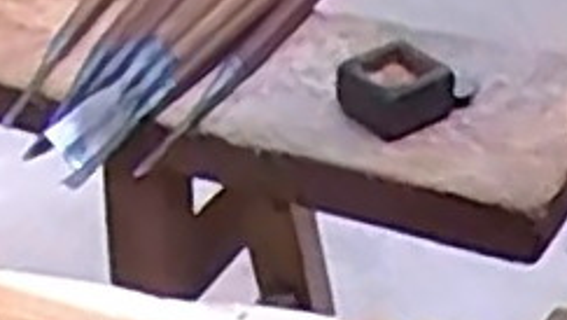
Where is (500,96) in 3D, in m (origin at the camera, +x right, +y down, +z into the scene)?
(0.118, -0.034, 0.745)

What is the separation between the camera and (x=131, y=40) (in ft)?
2.667

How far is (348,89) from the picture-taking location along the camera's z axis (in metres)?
0.730

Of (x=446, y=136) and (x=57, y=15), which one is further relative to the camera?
(x=57, y=15)

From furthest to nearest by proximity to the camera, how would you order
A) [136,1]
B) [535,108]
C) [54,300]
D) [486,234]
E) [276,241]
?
[276,241] > [136,1] > [535,108] > [486,234] > [54,300]

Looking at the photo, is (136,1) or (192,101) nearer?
(192,101)

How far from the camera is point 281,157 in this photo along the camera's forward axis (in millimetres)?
718

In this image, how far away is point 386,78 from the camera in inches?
29.03

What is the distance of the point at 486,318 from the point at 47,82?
673mm

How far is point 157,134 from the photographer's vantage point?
73.6cm

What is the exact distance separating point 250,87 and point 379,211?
0.429 feet

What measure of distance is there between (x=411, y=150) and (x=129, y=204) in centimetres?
21.0

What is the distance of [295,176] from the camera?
0.712 meters

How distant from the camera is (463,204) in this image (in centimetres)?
66.8

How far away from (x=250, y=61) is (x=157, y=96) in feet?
0.213

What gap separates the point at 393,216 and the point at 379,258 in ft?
1.929

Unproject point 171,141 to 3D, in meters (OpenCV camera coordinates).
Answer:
(-0.062, -0.010, 0.732)

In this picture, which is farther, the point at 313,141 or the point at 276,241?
the point at 276,241

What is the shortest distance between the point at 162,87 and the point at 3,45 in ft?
0.466

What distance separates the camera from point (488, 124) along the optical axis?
724 mm

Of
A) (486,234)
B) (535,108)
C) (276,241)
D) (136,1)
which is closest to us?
(486,234)

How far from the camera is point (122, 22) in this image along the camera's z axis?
833 mm

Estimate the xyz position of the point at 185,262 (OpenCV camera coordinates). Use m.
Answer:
(-0.066, 0.070, 0.903)
